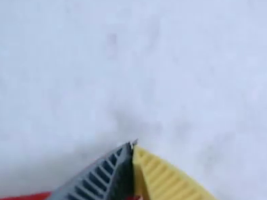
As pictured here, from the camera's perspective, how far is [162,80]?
0.467 ft

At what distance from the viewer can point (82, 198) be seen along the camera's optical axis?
0.309 feet

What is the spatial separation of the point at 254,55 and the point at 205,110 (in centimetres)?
3.8

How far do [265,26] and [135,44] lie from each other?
67mm

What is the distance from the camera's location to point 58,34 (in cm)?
14.3

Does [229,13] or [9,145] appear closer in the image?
[9,145]

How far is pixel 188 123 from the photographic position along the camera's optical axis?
139 millimetres

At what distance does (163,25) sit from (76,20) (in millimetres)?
41

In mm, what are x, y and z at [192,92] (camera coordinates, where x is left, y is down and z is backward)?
(-28, -4, -142)

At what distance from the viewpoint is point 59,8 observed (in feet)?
0.480

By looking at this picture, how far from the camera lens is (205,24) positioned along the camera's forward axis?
149mm

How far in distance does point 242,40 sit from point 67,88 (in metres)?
0.088

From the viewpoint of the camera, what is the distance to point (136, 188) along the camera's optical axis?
12.0 cm

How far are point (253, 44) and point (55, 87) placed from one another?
3.83 inches

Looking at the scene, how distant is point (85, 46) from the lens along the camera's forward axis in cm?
14.3

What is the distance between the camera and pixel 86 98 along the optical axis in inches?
5.44

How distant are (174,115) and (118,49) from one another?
41 mm

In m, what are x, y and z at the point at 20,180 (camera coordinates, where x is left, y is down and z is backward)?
(0.046, 0.033, -0.129)

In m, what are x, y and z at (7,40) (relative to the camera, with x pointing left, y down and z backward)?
(0.057, -0.027, -0.141)
